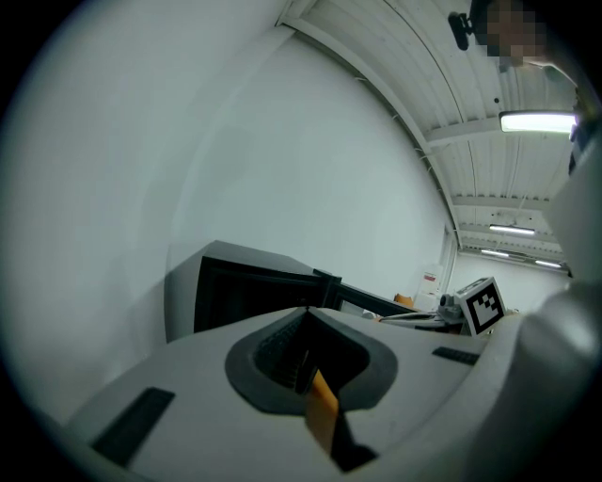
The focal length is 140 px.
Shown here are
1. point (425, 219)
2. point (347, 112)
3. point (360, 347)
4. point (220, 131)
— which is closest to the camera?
point (360, 347)

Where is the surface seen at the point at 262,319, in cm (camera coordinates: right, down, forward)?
(-2.6, 5.1, 8.1)

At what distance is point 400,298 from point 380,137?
169.4 cm

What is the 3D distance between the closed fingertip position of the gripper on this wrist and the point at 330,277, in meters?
0.33

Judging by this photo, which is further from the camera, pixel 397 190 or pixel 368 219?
pixel 397 190

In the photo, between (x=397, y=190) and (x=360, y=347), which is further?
(x=397, y=190)

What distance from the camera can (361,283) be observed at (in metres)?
1.06

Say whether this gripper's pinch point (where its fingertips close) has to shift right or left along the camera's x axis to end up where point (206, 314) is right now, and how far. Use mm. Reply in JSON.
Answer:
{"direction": "left", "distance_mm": 235}

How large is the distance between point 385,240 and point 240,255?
1.17 m

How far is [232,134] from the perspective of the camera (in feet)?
1.71

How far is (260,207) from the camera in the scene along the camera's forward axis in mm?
641

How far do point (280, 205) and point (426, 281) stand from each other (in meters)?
2.32

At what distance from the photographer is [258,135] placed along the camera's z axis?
579 mm

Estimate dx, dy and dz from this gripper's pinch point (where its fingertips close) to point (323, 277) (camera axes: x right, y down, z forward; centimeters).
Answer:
(5.3, 6.6, 32.4)

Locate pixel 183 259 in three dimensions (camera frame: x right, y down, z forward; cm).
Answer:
(-51.9, 8.7, 50.6)

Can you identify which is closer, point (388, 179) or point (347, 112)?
point (347, 112)

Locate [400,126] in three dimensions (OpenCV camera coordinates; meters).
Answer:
(1.081, -1.264, 1.155)

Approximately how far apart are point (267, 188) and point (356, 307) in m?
0.61

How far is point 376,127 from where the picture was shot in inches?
38.08

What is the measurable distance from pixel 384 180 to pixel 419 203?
2.789 ft

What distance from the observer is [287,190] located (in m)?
0.69

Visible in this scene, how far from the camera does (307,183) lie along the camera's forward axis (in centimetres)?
73.8

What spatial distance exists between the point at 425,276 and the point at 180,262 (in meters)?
2.69

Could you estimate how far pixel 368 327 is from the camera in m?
0.07

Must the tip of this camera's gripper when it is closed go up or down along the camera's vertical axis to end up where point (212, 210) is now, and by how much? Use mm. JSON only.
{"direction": "up", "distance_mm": 177}

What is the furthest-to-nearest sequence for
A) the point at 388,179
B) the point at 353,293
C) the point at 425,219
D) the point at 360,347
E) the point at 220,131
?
the point at 425,219, the point at 388,179, the point at 220,131, the point at 353,293, the point at 360,347

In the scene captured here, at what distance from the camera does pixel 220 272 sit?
285mm
